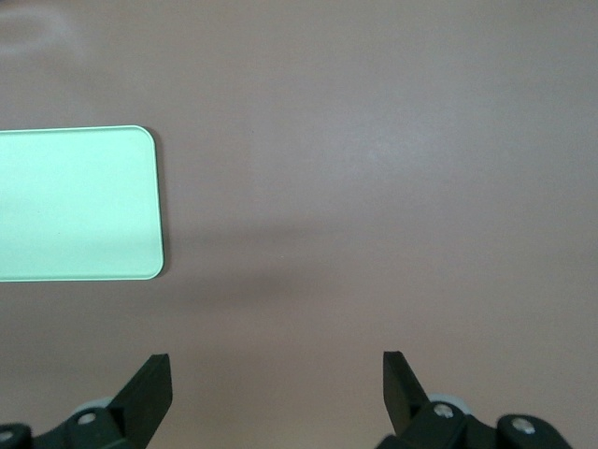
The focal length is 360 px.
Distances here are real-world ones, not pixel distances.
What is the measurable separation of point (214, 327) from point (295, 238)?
220mm

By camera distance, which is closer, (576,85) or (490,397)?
(576,85)

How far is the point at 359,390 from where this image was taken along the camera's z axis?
649mm

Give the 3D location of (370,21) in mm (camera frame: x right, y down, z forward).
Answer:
(109, -324, 568)

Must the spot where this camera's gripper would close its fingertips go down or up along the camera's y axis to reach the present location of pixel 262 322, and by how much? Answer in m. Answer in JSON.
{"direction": "down", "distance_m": 0.111}

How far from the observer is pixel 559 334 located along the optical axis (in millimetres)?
615

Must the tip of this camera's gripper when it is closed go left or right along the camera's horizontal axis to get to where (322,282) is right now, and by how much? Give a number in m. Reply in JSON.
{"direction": "right", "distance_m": 0.048}

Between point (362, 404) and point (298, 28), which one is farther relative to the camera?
point (362, 404)

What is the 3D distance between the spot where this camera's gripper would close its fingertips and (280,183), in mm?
466

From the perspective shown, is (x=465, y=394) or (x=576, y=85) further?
(x=465, y=394)

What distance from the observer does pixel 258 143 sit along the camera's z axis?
0.604 m

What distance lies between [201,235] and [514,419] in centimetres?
58.1

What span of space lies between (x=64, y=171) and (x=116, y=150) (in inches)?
4.09

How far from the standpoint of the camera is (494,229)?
0.599 meters

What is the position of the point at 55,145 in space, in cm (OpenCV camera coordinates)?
(-42.6, -14.0, 62.1)

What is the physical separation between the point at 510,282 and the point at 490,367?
0.507 ft

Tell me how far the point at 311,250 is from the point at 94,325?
426 mm

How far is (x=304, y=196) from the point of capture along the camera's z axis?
0.611 metres

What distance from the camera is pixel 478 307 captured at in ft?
2.025

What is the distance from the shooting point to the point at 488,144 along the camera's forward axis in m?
0.582

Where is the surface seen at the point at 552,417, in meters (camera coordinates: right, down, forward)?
(0.445, 0.339, 0.635)

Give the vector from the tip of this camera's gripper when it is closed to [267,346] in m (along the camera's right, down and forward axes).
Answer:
(-0.050, 0.157, 0.485)

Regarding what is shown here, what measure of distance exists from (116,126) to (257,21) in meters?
0.293

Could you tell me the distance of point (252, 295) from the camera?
638 mm

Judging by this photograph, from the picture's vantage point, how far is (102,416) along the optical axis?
0.105 meters
